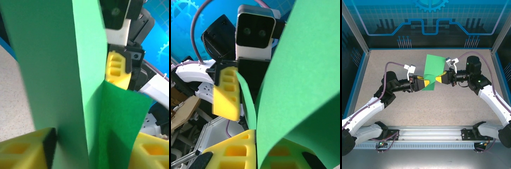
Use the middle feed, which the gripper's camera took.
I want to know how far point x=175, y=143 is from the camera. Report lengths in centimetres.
about 192.5cm
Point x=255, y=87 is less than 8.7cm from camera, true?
no
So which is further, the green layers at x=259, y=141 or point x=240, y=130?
point x=240, y=130
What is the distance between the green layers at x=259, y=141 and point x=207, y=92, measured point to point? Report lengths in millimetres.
about 461mm
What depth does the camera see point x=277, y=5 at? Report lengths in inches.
about 25.3in
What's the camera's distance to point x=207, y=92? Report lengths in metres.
about 0.498m
